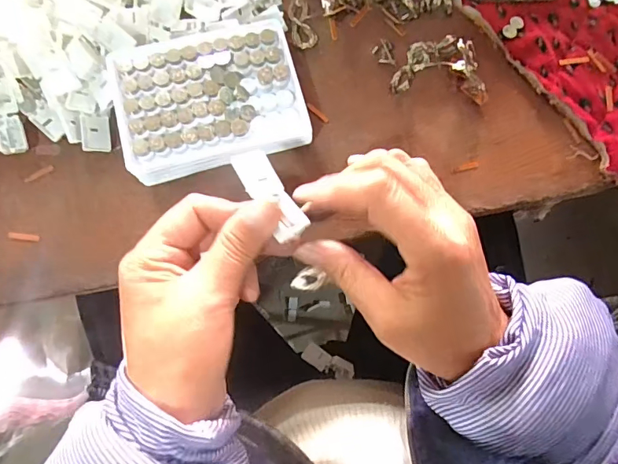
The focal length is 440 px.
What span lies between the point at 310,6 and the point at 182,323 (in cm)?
28.8

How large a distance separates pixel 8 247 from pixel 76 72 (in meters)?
0.14

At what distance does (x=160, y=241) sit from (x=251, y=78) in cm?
15.3

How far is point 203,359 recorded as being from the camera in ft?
0.70

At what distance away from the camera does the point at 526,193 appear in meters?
0.34

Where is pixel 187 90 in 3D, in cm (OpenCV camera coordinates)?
(-8.7, -10.1, 31.6)

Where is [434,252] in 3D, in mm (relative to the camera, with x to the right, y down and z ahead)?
(58, 10, 204)

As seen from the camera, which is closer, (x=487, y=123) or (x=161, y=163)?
(x=161, y=163)

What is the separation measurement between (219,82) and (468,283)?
0.721 ft

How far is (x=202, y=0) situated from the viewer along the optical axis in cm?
35.1

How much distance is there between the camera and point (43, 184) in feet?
1.09

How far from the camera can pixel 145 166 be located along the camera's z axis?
0.31 m

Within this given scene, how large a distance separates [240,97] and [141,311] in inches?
6.76

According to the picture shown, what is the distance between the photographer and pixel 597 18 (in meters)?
0.37

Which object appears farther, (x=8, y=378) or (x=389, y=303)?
(x=8, y=378)

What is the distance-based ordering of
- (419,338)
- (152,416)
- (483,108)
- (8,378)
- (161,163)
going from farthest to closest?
1. (8,378)
2. (483,108)
3. (161,163)
4. (419,338)
5. (152,416)

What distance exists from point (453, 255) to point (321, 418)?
0.21 meters

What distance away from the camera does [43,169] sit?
1.095 ft

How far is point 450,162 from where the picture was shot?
0.35 metres

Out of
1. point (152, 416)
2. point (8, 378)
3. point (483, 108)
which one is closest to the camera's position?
point (152, 416)

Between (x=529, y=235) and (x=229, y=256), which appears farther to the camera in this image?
(x=529, y=235)

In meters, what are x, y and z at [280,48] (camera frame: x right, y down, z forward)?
(-0.021, -0.137, 0.330)

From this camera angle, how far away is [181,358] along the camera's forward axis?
20.7 centimetres
